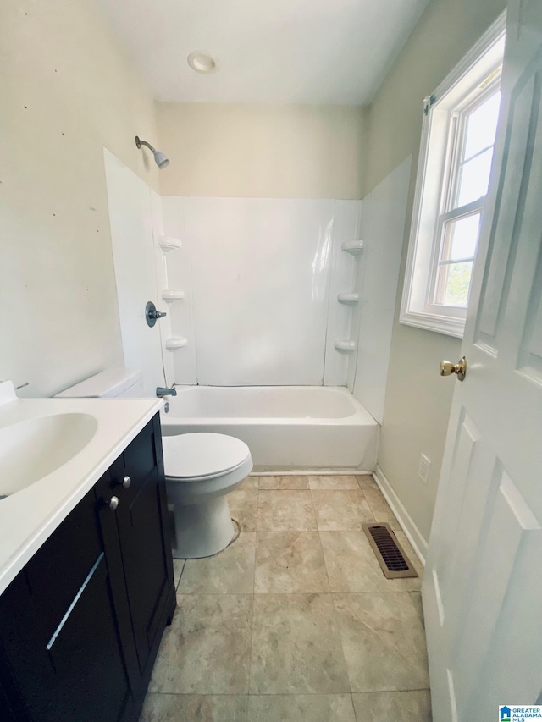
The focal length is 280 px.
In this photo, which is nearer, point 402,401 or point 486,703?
point 486,703

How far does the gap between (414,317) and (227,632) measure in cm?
153

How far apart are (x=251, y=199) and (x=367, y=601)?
8.25 ft

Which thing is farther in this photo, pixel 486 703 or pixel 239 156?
pixel 239 156

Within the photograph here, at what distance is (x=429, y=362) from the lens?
1.30 m

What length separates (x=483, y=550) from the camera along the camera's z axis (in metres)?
0.61

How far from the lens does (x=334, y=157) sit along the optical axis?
214cm

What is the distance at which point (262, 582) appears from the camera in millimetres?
1206

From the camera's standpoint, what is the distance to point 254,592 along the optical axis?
1.17m

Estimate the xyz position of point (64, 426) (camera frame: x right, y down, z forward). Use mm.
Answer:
(-567, 179, 783)

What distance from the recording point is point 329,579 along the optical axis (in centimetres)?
122

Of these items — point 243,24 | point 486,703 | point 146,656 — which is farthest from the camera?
point 243,24

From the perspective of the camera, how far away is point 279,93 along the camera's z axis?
192 cm

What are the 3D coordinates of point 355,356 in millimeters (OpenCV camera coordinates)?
(691, -35, 2332)

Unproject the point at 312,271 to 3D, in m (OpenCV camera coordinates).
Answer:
(0.35, -0.74, 2.35)

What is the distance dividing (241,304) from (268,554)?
1.75 m

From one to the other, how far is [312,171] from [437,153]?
110 centimetres

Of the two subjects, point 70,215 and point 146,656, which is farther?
point 70,215

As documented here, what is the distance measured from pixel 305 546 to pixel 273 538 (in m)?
0.16

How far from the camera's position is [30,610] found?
40cm

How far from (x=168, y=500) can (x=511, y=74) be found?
1.56 metres

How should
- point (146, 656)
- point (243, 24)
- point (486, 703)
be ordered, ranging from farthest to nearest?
point (243, 24) > point (146, 656) > point (486, 703)

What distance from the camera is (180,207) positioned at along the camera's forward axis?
220 cm
